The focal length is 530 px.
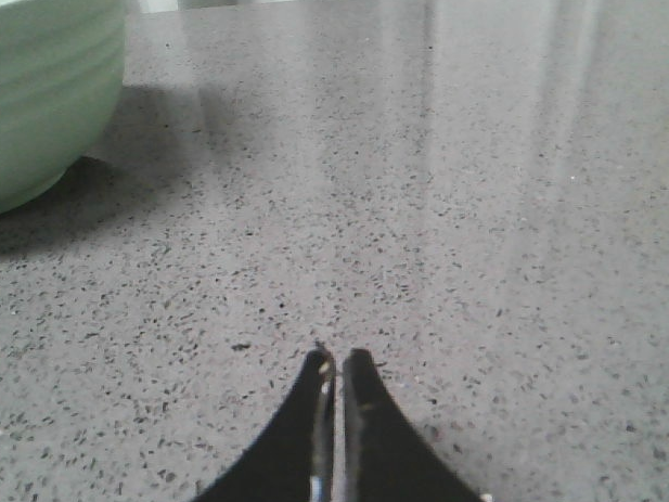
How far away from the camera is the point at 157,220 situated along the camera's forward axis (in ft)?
0.798

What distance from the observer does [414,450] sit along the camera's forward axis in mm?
77

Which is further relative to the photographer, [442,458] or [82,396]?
[82,396]

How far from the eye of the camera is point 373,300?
0.192m

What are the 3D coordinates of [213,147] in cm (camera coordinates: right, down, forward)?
(-6.8, -5.8, 29.9)

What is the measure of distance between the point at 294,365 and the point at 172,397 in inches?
1.50

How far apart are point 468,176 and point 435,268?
0.072 m

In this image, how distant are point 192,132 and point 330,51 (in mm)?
161

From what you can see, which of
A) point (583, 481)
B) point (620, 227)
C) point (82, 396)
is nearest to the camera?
point (583, 481)

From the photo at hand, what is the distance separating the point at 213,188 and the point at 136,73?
20.4 cm

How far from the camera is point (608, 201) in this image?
0.759 feet

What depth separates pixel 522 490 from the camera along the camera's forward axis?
0.441 ft

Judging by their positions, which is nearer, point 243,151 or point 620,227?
point 620,227

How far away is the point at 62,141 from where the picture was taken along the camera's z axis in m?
0.230

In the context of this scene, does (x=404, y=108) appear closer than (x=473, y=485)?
No

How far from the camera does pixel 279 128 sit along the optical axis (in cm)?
31.4

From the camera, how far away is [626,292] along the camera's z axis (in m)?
0.187

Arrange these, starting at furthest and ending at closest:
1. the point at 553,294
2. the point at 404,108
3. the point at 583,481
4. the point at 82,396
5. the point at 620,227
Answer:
the point at 404,108, the point at 620,227, the point at 553,294, the point at 82,396, the point at 583,481

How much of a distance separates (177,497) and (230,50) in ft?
1.253

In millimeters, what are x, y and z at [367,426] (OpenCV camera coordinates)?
(5, 27, 84)

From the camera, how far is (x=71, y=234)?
0.239 m

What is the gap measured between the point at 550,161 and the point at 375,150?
0.287 feet

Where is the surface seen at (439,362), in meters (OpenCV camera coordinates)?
(0.033, 0.035, 0.168)
